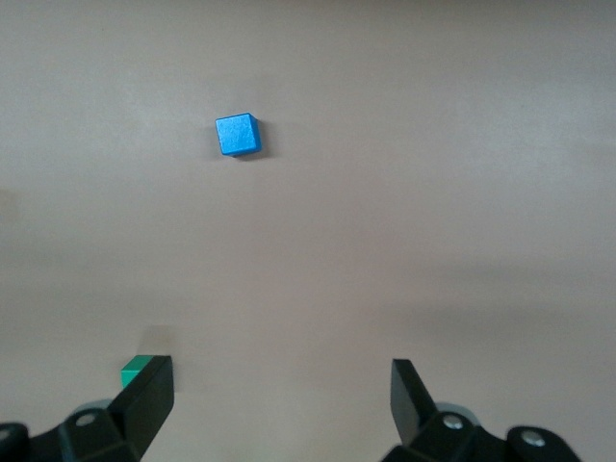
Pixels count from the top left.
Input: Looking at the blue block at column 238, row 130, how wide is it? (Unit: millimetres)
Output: around 55 mm
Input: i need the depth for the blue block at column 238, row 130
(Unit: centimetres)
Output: around 51 cm
